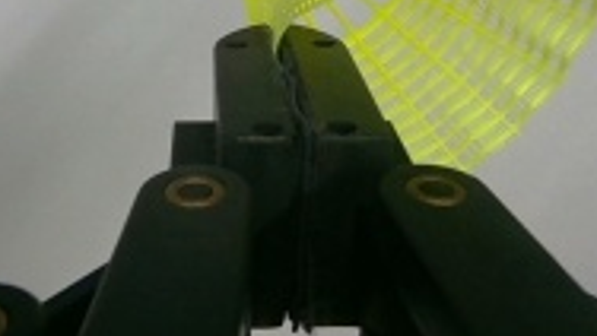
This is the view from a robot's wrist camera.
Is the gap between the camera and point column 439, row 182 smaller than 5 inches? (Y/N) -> Y.
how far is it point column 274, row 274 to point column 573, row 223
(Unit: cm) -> 21.0 centimeters.
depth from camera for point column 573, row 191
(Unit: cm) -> 27.4 centimeters.
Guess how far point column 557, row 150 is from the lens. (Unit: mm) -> 273 millimeters.
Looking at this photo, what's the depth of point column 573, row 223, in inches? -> 10.8 inches.
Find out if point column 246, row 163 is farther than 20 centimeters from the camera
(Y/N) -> N.
